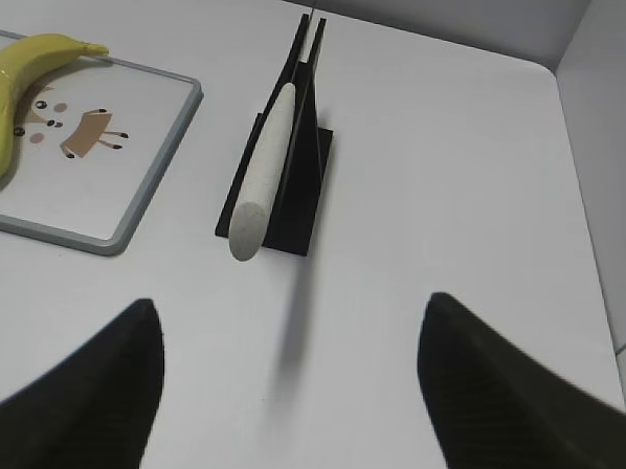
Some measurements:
Operator: Robot: what's my move to the banana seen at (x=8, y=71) in my own frame, on all axes?
Robot: The move is 232 mm to the left, 15 mm up and 356 mm forward.
